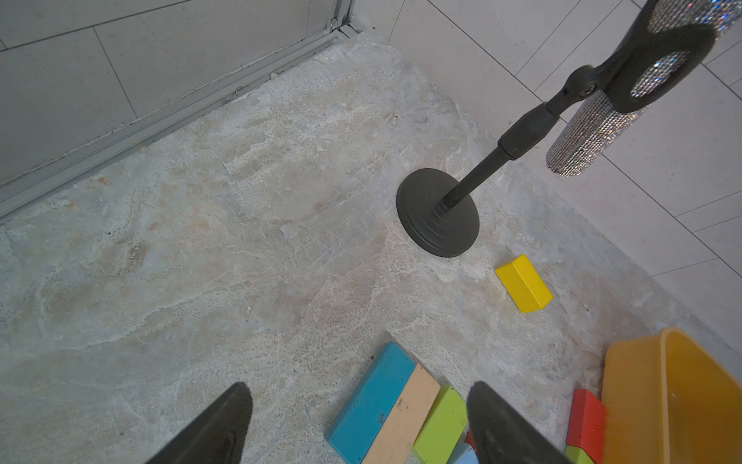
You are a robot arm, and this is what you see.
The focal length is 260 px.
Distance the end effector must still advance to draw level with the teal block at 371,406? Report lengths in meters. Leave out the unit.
0.064

